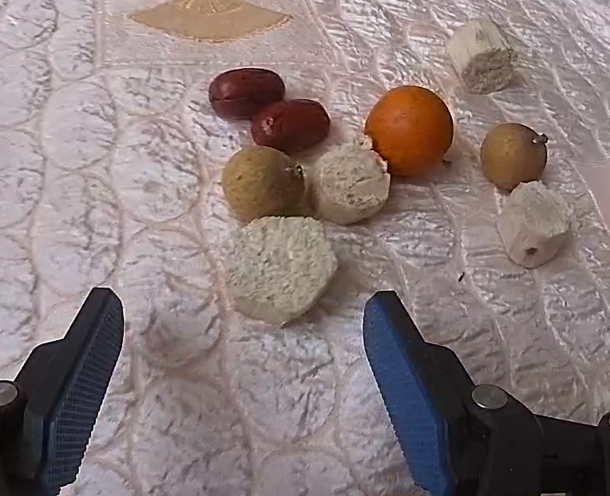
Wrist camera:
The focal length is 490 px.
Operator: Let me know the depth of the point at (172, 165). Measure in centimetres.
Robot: It's 16.2cm away.
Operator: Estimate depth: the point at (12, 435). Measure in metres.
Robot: Depth: 0.068m.
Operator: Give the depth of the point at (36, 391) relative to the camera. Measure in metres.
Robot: 0.077m from the camera.
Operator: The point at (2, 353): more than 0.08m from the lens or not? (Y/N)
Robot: Y
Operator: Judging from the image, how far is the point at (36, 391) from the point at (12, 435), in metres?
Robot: The distance is about 0.010m.
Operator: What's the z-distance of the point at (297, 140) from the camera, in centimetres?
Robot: It's roughly 16.9cm from the lens.
